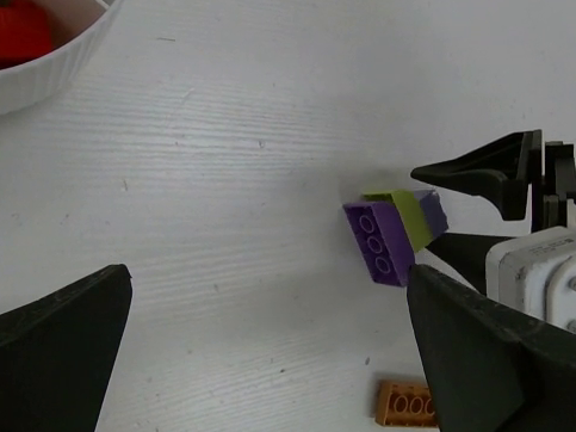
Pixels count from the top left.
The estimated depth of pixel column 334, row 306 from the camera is 324 mm.
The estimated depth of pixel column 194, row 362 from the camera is 274 mm.
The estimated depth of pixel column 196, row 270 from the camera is 276 mm.
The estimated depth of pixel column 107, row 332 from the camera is 132 mm.
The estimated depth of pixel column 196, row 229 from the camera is 276 mm.
